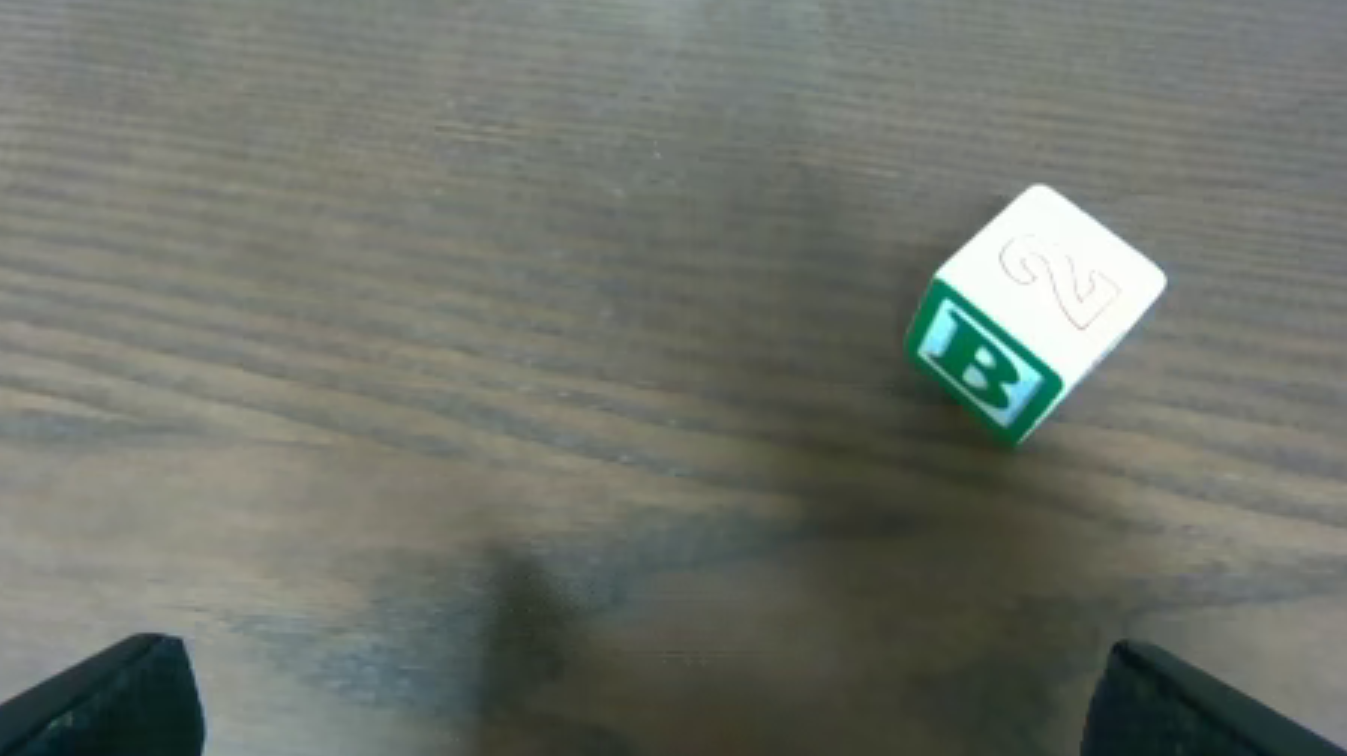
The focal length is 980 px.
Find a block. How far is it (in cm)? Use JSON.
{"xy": [1036, 298], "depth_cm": 17.1}
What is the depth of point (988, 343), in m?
0.17
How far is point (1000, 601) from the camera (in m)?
0.18
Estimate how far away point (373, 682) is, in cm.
17.2
